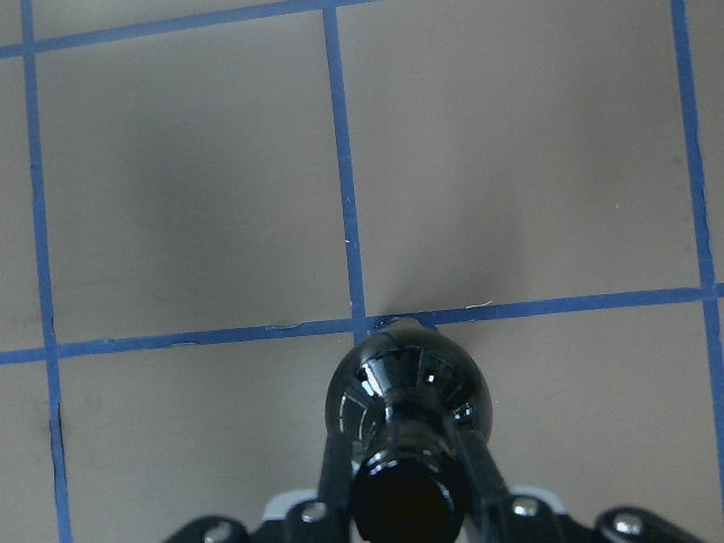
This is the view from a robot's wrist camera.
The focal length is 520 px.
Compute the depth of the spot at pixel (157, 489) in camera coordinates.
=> About 39.3 centimeters.
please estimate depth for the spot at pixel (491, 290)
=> About 37.1 centimeters.
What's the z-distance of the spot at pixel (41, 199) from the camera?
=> About 40.7 centimeters.
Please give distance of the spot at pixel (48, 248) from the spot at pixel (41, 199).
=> About 3.9 centimeters.
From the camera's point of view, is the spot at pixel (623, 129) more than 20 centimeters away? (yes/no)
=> Yes.
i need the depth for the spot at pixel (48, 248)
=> About 40.6 centimeters.
